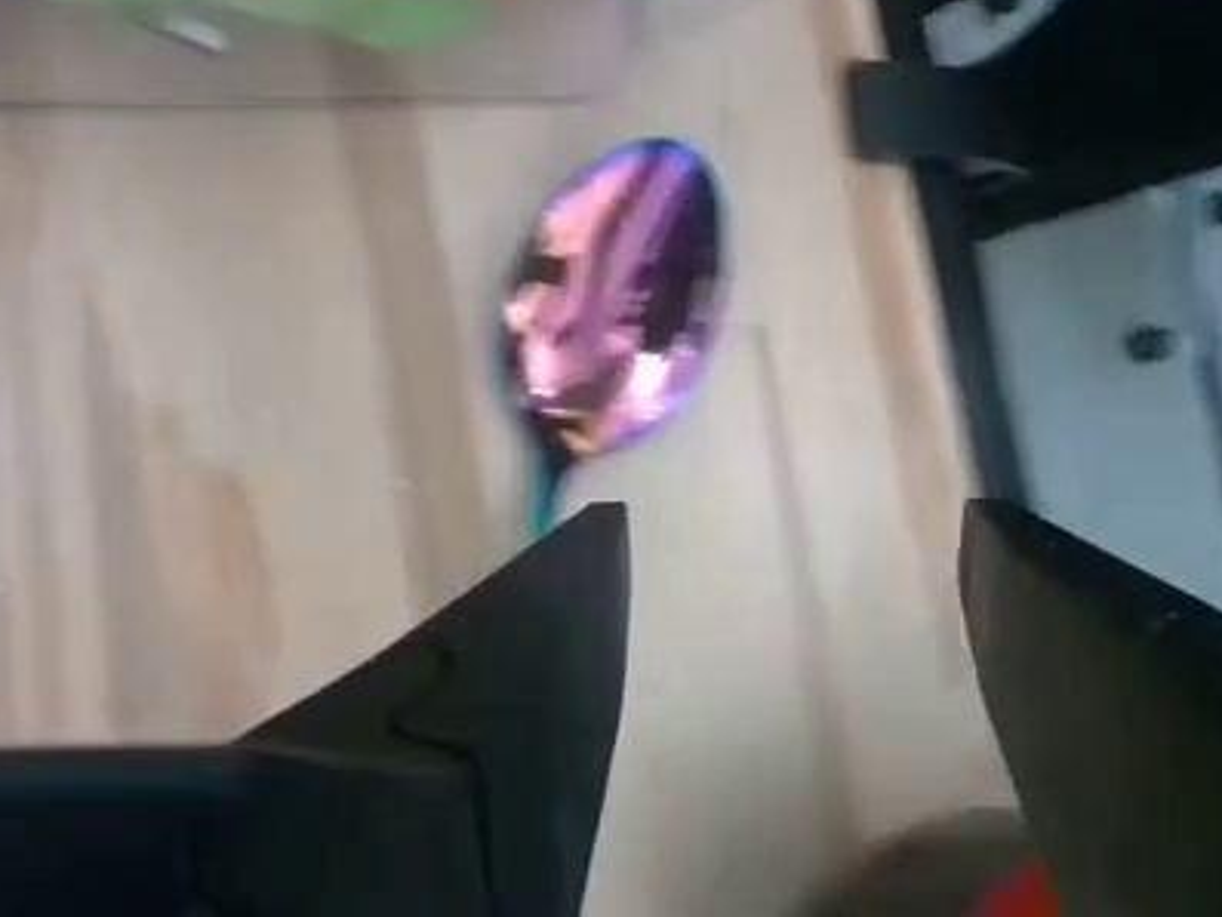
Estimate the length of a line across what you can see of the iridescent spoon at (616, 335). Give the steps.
Actual size ~ 4.4 cm
Endpoints: (500, 335), (715, 335)
Apparent size = 715 - 500 = 215 px
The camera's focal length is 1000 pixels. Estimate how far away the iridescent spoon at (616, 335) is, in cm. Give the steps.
Distance = focal length * actual size / apparent size = 1000 * 4.4 / 215 = 20.5 cm
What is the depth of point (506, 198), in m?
0.201
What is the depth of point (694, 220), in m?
0.199
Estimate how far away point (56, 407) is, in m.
0.154
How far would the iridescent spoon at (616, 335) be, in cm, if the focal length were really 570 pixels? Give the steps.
Distance = focal length * actual size / apparent size = 570 * 4.4 / 215 = 11.7 cm
